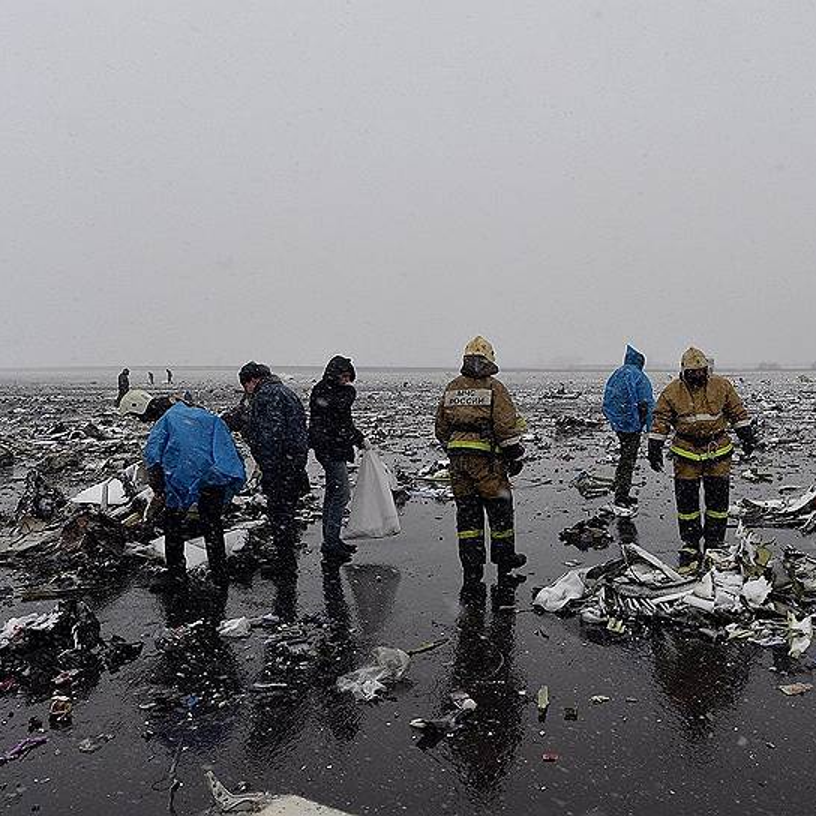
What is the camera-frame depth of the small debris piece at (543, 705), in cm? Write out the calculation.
Opposite edges: (541, 686), (543, 720)
Actual size across the line of sight: about 20.4 cm
Size in the image = sqrt((543 - 541)^2 + (720 - 686)^2) = 34 px
Focal length: about 690 px
Depth = focal length * actual size / size in the image = 690 * 20.4 / 34 = 414.0 cm
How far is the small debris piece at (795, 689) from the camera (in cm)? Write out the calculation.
Opposite edges: (780, 692), (812, 687)
Actual size across the line of sight: about 19.8 cm
Size in the image = sqrt((812 - 780)^2 + (692 - 687)^2) = 32 px
Depth = focal length * actual size / size in the image = 690 * 19.8 / 32 = 426.9 cm
